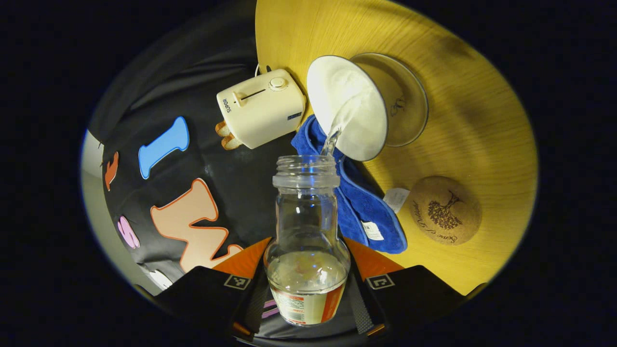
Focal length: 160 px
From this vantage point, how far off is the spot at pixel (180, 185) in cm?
40.1
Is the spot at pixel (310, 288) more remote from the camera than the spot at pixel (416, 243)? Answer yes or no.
no
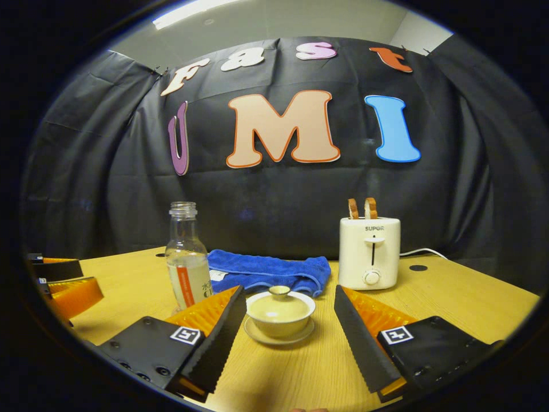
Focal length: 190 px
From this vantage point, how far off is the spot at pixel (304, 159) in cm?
53.7
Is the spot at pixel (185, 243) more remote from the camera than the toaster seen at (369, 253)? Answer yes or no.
no
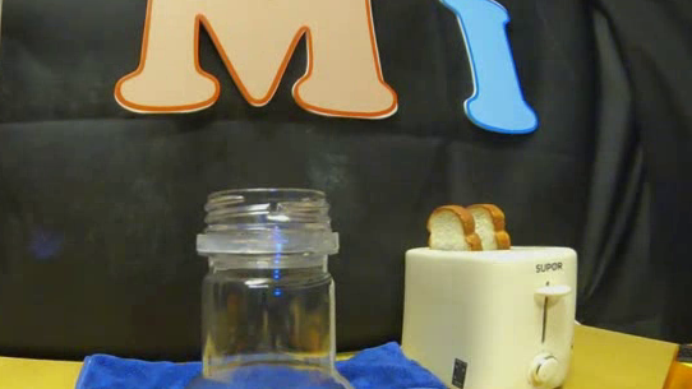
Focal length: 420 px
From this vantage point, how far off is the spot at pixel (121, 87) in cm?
41.5
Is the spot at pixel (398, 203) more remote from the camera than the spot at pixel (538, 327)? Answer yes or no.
yes
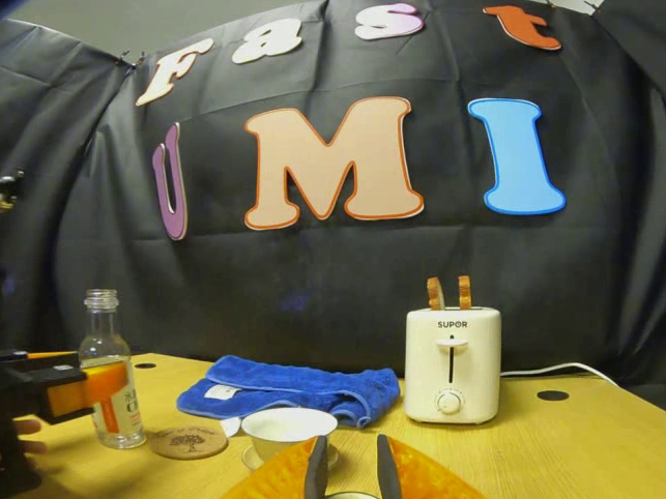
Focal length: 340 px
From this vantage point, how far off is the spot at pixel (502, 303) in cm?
53.7
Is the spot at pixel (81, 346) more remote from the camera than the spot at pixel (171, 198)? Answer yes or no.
no
